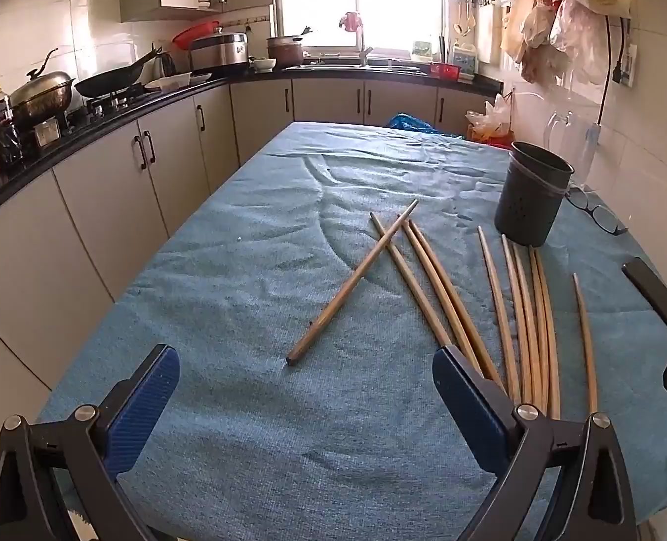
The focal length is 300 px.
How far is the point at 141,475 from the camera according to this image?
0.116 m

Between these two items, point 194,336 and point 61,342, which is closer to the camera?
point 194,336

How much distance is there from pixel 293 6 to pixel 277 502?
7.657 feet

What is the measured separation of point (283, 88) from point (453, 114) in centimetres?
88.1

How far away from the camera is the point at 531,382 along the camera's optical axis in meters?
0.171

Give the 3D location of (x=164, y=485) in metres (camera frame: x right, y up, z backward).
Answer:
(-0.088, -0.119, -0.115)

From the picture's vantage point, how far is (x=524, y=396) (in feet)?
0.532

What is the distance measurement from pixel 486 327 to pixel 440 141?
0.483 metres

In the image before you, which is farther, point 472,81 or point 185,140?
point 472,81

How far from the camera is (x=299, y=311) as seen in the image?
0.222 metres

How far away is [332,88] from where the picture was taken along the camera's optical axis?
4.315 ft

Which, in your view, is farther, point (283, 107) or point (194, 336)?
point (283, 107)

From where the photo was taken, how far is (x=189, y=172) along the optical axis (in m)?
1.185

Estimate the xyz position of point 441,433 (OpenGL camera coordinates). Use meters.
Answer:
(0.065, -0.096, -0.153)

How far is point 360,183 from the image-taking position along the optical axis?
15.31 inches

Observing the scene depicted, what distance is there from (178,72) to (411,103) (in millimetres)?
1357

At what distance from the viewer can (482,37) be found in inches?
47.15
